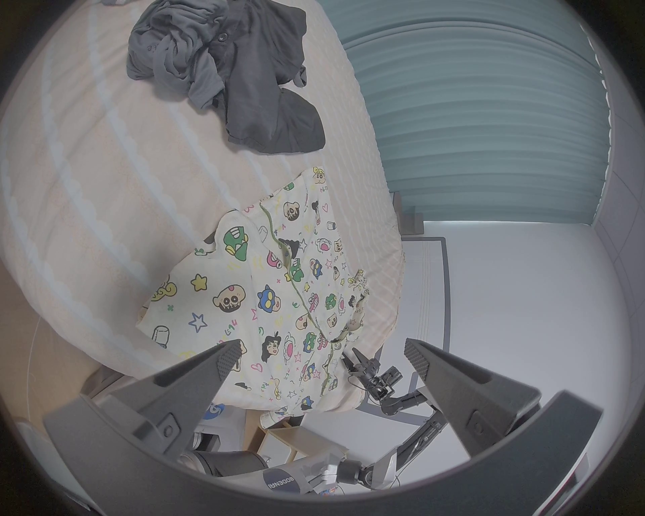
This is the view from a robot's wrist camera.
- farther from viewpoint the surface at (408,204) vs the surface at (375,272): surface at (408,204)
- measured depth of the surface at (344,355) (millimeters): 561
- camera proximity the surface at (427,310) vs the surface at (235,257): surface at (235,257)
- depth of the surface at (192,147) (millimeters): 171
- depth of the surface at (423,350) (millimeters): 73
